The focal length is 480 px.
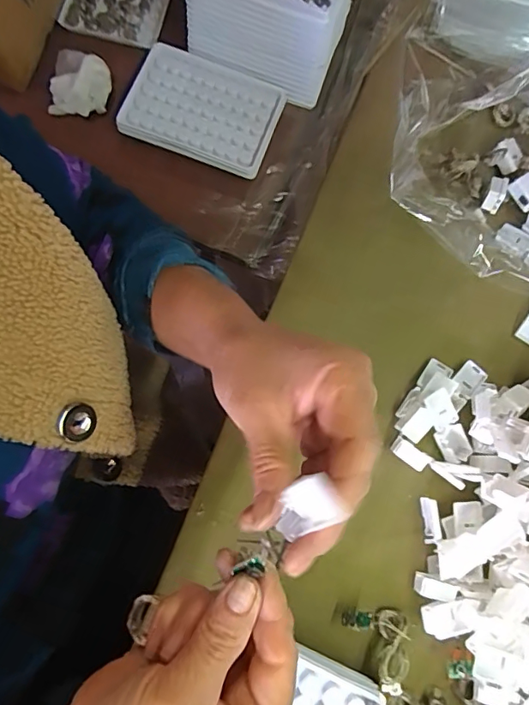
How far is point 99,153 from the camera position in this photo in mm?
451

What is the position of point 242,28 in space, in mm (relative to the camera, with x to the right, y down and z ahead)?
(-18, -276, 429)

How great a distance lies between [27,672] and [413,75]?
56.5 cm

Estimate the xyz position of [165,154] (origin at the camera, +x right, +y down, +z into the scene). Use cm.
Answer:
(-8.9, -18.0, 45.7)

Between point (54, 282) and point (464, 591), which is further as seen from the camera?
point (464, 591)

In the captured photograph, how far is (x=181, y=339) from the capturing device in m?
0.307

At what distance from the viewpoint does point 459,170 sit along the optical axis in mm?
396

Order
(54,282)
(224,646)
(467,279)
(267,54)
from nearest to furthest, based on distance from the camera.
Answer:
(224,646)
(54,282)
(467,279)
(267,54)

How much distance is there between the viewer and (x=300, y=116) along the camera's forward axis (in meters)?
0.473

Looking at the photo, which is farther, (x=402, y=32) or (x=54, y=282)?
(x=402, y=32)

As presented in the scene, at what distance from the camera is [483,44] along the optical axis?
1.428 ft

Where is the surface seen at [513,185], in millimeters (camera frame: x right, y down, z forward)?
(203, -135, 394)

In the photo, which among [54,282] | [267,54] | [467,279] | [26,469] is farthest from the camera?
[267,54]

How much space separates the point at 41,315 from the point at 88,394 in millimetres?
56

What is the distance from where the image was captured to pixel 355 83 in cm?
45.1

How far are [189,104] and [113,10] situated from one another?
131 millimetres

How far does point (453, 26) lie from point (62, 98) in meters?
0.352

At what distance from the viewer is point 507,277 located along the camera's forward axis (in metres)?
0.376

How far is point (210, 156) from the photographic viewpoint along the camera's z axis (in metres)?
0.437

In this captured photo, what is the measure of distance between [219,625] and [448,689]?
217mm

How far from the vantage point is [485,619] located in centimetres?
29.5

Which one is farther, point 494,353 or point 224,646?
point 494,353

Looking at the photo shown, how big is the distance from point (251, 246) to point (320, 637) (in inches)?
12.39
